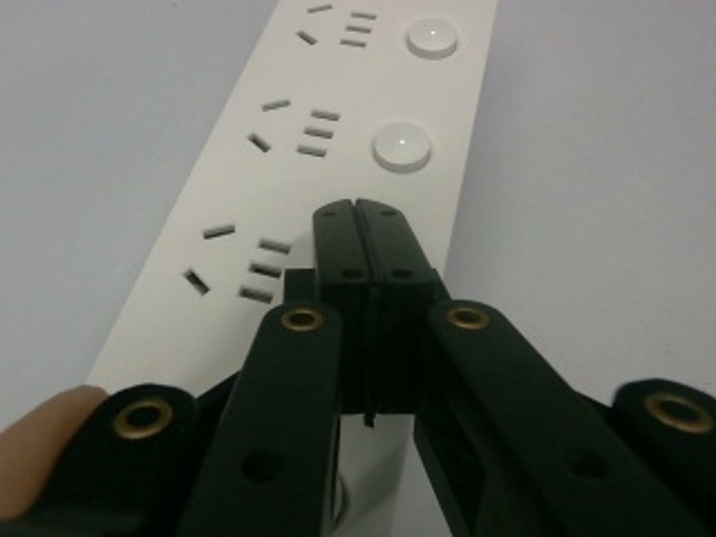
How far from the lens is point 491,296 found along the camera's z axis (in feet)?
0.468

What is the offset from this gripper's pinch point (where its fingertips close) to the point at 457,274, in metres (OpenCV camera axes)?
(0.028, 0.000, 0.034)

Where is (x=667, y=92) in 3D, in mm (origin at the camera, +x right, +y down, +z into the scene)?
(109, -62, 179)

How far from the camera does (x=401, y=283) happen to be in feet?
0.263

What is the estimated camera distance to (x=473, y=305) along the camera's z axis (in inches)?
3.20

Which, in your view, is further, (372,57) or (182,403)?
(372,57)

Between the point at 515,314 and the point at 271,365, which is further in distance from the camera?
the point at 515,314

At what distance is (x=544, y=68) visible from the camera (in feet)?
0.606

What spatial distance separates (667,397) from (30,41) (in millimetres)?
249

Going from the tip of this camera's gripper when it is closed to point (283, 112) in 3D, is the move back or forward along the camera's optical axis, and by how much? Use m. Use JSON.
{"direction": "forward", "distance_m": 0.022}

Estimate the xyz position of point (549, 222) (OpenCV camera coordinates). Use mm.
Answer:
(58, -14, 154)

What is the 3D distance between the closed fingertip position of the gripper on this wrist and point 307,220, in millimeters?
20

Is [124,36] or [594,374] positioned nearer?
[594,374]

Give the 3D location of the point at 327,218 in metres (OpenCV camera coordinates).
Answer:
(-0.006, -0.010, 0.099)

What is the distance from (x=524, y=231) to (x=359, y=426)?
9.3 cm

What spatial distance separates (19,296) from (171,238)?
66mm

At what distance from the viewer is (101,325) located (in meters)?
0.137

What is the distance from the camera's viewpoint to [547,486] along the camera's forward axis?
50 millimetres

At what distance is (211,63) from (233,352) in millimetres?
135

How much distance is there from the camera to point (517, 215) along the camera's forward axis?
155mm

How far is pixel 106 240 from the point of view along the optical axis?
0.150 metres

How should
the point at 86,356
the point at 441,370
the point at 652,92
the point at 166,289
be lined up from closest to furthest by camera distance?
the point at 441,370
the point at 166,289
the point at 86,356
the point at 652,92

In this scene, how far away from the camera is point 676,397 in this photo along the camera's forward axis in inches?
2.58

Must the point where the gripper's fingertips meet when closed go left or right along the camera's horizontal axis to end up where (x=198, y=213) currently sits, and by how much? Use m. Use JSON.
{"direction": "left", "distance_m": 0.041}

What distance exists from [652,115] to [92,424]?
0.191m

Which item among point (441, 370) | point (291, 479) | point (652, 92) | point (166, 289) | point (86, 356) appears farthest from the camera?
point (652, 92)

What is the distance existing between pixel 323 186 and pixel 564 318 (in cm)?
7.7
